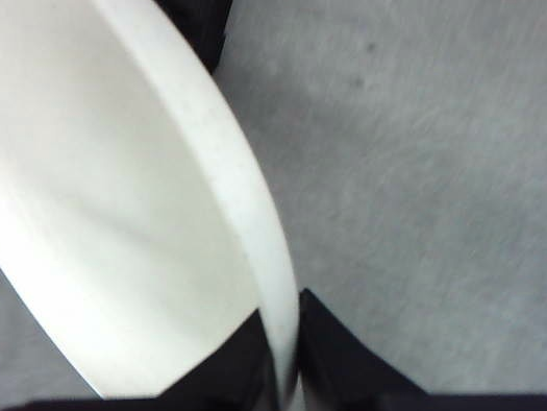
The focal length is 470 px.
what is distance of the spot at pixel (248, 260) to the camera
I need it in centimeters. Roughly 8.9 cm.
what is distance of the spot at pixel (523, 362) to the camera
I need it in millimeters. The camera is 293 mm from the spot at pixel (523, 362).
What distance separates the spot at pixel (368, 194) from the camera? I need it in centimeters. 32.0 cm.
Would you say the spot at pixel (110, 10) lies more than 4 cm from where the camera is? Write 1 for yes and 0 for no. 1
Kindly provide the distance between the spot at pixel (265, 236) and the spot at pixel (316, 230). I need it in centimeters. Straight line: 24.7 cm.
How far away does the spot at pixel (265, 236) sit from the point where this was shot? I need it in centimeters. It's 9.2 cm away.
